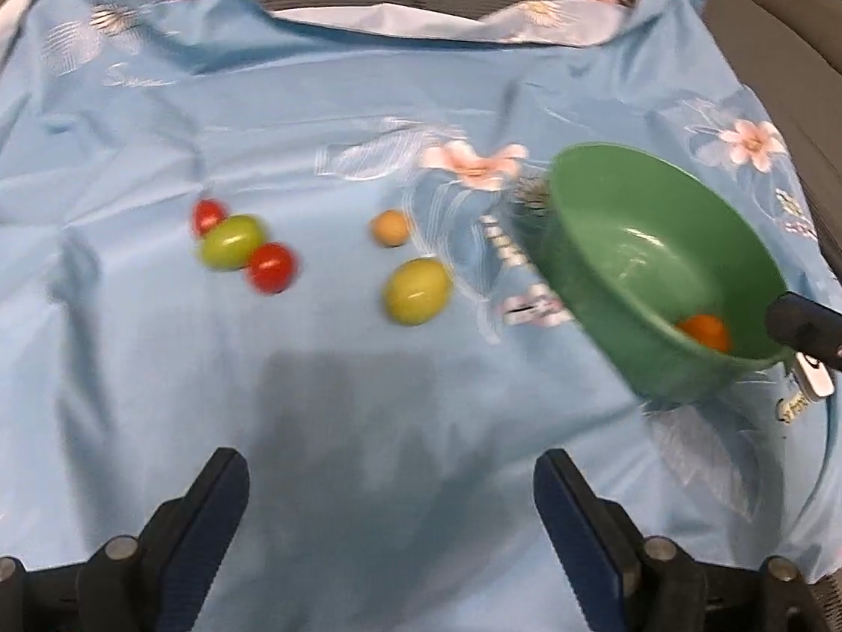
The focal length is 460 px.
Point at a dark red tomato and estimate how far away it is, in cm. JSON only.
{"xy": [272, 263], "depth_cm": 25.9}
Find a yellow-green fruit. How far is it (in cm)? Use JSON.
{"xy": [418, 290], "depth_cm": 25.8}
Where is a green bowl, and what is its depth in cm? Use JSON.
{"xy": [642, 250], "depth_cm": 34.4}
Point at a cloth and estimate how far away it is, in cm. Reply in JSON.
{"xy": [35, 365], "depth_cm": 19.4}
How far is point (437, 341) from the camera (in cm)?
27.2
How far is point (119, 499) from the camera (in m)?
0.184
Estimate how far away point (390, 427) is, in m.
0.235
